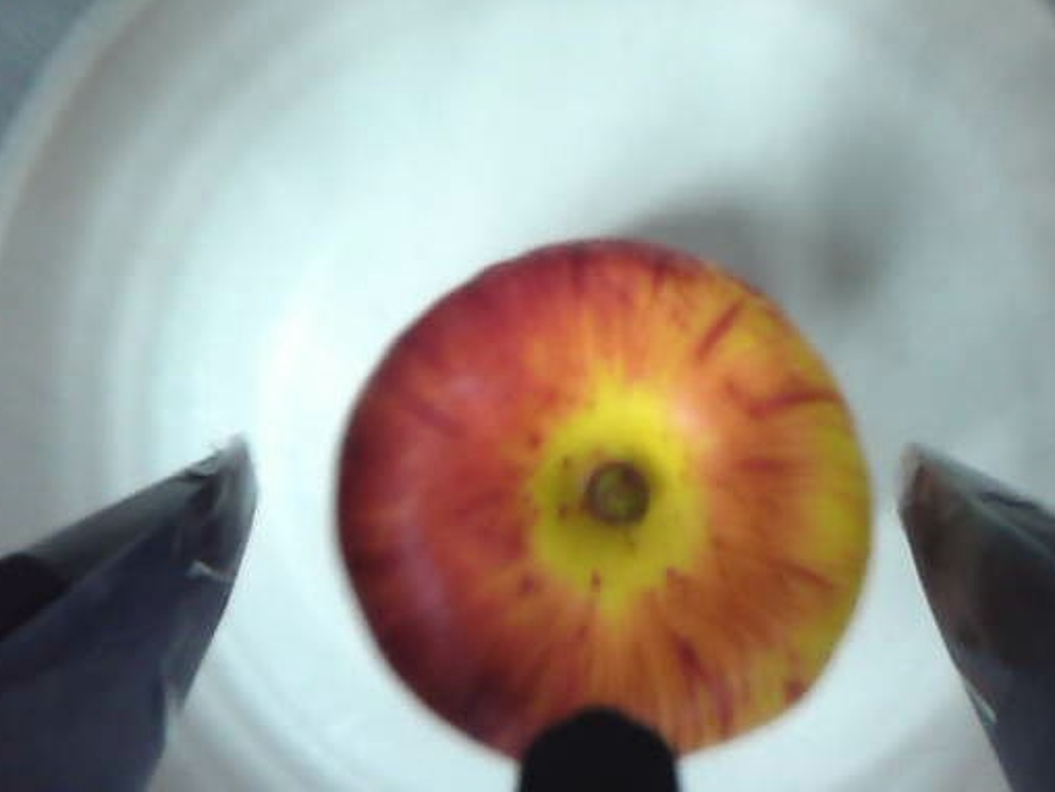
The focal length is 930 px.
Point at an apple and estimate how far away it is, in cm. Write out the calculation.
Location: (607, 499)
Opposite edges: (339, 503), (866, 490)
Size in the image = √((866 - 339)² + (503 - 490)²) = 527 px
Physical size ≈ 6.0 cm
Distance = focal length × physical size / size in the image = 930 × 6.0 / 527 = 10.6 cm
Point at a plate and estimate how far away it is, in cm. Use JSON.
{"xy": [154, 169], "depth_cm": 15.8}
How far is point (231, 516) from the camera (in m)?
0.120
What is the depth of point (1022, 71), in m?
0.140
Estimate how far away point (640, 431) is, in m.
0.104
